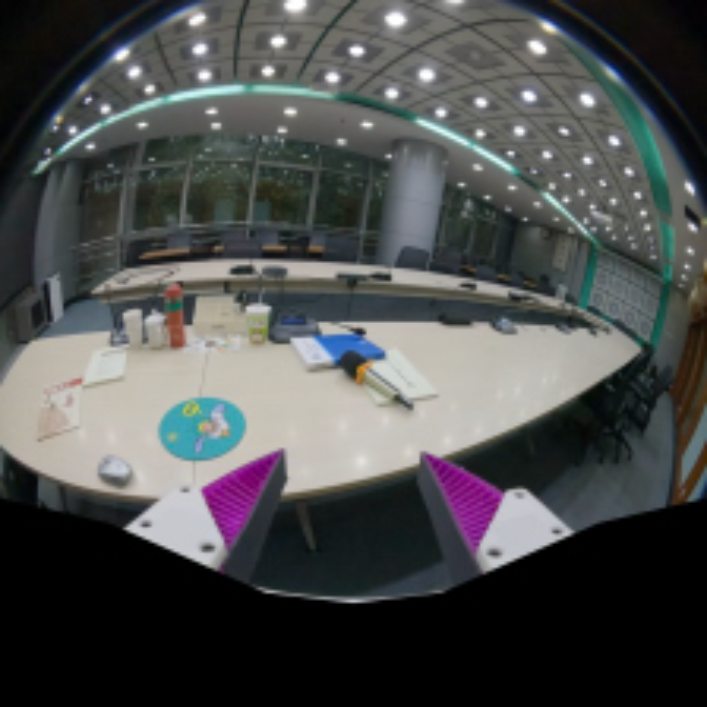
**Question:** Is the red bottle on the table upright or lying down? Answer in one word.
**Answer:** Upright

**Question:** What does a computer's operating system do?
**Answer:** It manages the computer's hardware and lets other programs run.

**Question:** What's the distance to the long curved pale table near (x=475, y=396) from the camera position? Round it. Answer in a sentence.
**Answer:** The distance from the camera to the long curved pale table near (x=475, y=396) is 86 centimetres.

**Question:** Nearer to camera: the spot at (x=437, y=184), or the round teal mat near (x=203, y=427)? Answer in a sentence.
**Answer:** In this photo, of the spot at (x=437, y=184) and the round teal mat near (x=203, y=427), the one closer to the camera is the round teal mat near (x=203, y=427).

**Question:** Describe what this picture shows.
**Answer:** A fisheye view of a meeting room with long pale tables holding papers, cups, a mouse and a round teal mat, under a ceiling full of small lights.

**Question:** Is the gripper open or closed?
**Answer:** The gripper is open, with a wide gap between its two jaws.

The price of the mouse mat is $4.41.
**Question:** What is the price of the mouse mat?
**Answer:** $4.41

